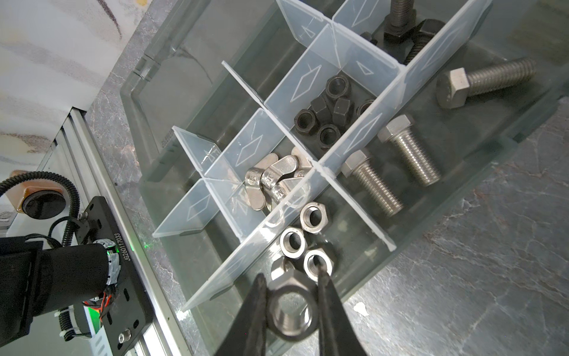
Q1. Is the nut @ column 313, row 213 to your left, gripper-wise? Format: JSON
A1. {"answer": false}

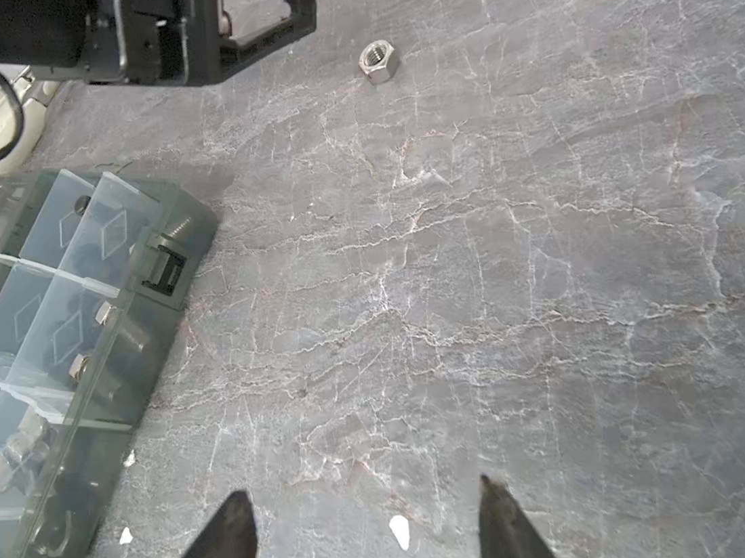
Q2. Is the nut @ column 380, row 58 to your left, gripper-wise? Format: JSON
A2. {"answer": false}

